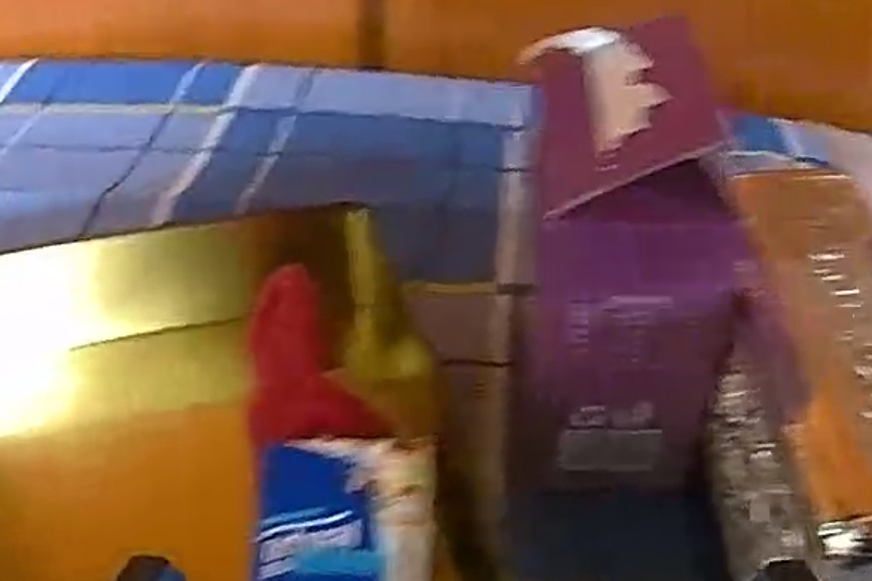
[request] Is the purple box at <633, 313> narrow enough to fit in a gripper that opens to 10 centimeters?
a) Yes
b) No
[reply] a) Yes
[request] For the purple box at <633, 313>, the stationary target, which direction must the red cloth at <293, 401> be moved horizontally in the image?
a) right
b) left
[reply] a) right
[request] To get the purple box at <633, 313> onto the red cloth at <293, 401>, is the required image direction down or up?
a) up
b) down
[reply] b) down
